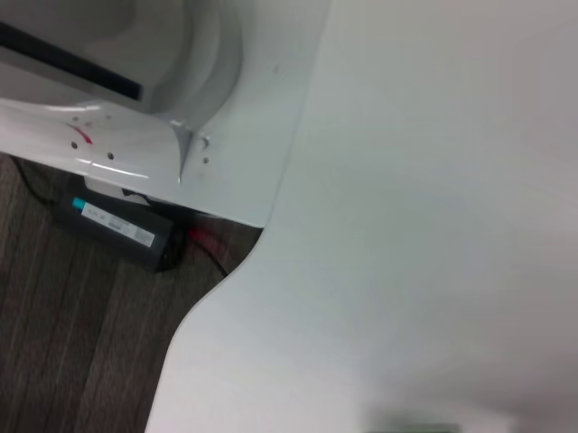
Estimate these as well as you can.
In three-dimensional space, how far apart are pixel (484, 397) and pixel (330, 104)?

4.6 in.

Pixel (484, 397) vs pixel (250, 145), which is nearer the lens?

Pixel (484, 397).

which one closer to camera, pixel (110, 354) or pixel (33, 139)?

Pixel (33, 139).

